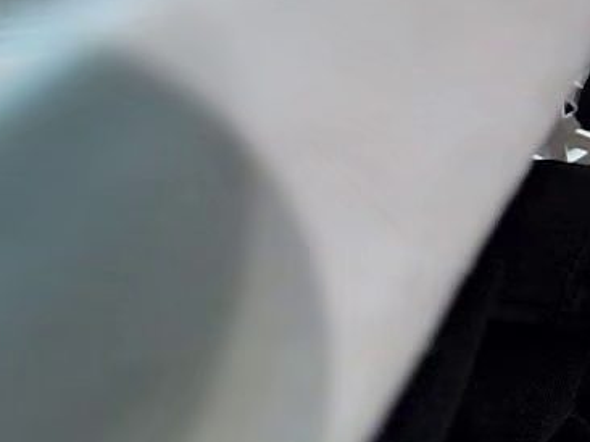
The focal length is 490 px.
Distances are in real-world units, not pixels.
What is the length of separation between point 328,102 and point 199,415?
0.03 meters

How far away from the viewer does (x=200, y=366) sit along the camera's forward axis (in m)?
0.04

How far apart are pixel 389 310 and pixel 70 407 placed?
0.03 meters

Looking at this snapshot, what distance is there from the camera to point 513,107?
45 mm

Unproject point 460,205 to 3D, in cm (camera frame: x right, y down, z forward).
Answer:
(1.6, -0.1, 4.5)

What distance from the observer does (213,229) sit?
40mm

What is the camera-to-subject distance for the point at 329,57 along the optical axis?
1.62 inches

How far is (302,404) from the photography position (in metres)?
0.04

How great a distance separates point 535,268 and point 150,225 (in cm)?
7.4

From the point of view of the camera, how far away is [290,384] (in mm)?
41

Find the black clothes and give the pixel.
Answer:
(569, 399)

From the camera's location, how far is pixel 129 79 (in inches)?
1.47

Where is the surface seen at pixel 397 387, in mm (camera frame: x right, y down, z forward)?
(10, 16, 47)

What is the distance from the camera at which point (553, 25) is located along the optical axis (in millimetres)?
43

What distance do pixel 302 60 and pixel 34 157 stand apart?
0.84 inches
